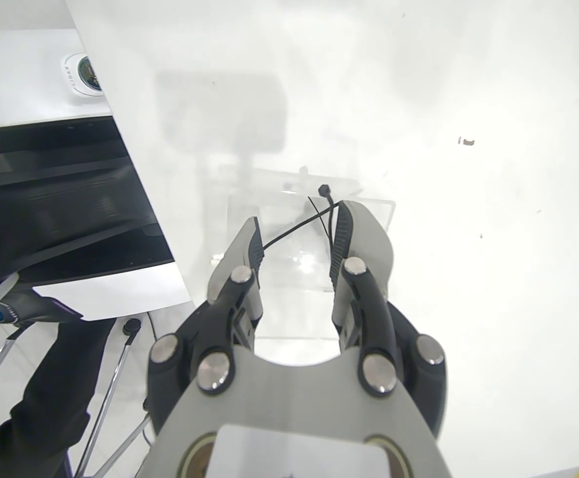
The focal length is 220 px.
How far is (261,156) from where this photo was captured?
13.2cm

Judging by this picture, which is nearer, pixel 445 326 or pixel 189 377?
pixel 189 377

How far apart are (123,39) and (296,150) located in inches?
4.04

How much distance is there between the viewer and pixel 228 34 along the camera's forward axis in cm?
10.5

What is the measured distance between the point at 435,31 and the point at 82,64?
19.21 inches

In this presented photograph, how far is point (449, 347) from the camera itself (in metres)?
0.217

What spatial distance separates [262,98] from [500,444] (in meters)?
0.491

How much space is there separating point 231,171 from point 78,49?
438 millimetres

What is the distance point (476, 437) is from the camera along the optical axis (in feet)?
0.952

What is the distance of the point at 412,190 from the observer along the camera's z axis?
0.481ft

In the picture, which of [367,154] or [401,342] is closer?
[401,342]

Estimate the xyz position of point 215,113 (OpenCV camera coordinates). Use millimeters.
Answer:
(-42, -73, 121)

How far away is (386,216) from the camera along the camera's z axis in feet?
0.507

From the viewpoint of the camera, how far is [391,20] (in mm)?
104

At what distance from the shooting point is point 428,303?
192 millimetres

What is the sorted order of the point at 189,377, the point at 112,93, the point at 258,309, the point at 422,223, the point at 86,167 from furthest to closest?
the point at 86,167
the point at 422,223
the point at 112,93
the point at 258,309
the point at 189,377

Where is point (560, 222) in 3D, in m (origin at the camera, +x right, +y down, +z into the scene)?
(0.215, -0.014, 0.163)
